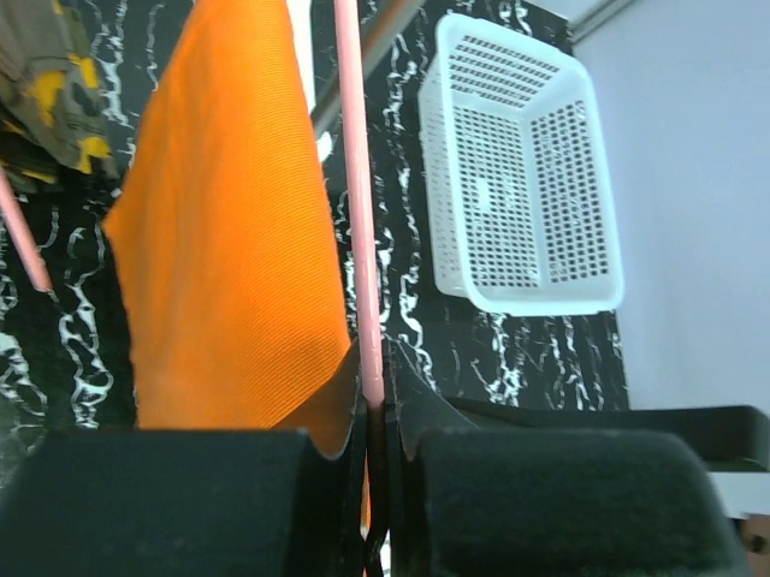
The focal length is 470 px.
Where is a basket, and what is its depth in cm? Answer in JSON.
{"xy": [522, 210], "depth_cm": 67.9}
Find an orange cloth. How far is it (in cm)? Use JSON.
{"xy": [220, 233], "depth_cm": 18.7}
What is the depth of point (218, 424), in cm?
18.6
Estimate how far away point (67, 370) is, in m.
0.385
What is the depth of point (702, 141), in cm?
67.0
